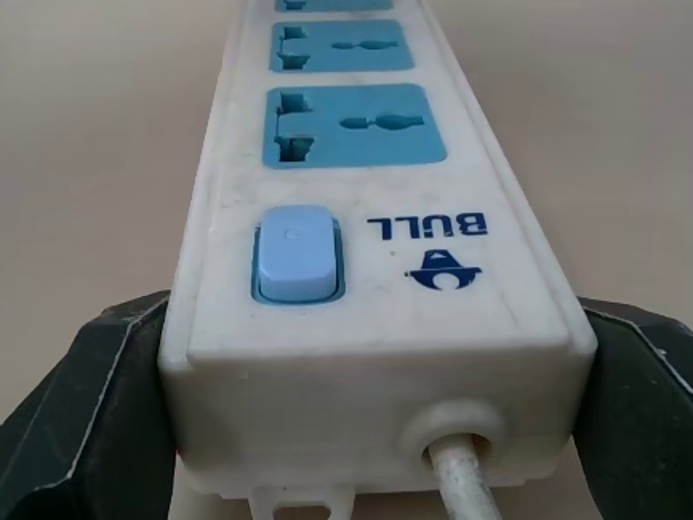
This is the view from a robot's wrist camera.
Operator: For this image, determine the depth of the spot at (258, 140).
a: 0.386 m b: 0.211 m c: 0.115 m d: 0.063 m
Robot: c
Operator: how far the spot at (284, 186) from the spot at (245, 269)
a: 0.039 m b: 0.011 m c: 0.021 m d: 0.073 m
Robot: c
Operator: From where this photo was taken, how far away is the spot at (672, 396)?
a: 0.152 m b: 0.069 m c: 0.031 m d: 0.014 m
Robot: b
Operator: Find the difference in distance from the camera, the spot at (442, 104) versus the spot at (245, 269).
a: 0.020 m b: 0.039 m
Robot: b
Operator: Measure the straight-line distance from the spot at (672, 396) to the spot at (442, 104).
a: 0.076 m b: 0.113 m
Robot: a
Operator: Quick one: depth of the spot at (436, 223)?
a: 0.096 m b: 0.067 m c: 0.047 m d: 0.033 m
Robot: a
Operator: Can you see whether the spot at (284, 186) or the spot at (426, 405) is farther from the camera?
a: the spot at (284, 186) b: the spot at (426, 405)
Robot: a
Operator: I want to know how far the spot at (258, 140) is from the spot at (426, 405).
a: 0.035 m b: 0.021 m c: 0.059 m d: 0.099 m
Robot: c
